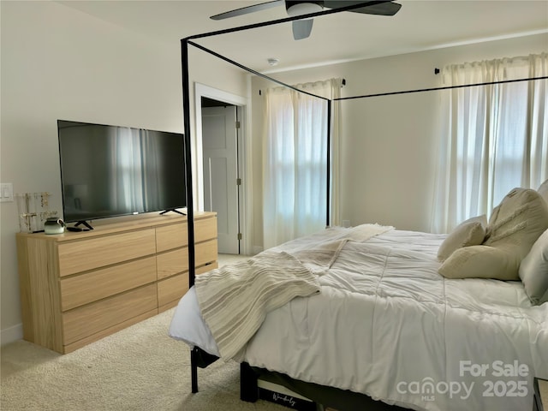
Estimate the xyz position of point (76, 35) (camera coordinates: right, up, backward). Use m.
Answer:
(-1.63, 1.40, -2.96)

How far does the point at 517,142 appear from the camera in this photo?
3.63 m

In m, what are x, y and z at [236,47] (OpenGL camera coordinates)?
(-0.41, 1.74, -3.95)

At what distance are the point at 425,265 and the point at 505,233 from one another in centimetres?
46

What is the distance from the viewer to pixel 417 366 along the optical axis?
4.72 feet

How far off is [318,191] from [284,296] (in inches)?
122

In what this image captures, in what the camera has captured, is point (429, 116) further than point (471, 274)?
Yes

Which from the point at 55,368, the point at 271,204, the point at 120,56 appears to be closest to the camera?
the point at 55,368

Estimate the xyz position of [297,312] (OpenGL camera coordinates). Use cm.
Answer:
(11, -50, -166)

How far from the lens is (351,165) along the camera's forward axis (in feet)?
14.8

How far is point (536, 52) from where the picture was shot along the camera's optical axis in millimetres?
3584

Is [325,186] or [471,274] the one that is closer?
[471,274]

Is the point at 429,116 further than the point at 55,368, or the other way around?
the point at 429,116

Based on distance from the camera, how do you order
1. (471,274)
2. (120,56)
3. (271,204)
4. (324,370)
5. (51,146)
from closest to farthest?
(324,370), (471,274), (51,146), (120,56), (271,204)

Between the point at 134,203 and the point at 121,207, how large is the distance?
0.49 feet

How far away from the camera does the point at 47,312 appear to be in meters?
2.49

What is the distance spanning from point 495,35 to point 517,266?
9.53 feet

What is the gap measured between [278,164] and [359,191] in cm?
115

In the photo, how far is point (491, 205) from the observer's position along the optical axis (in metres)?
3.77

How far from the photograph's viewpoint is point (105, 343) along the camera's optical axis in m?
2.60

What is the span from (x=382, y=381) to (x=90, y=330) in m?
2.12

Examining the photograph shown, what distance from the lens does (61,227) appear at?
2.57 meters

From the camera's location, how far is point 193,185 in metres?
4.25
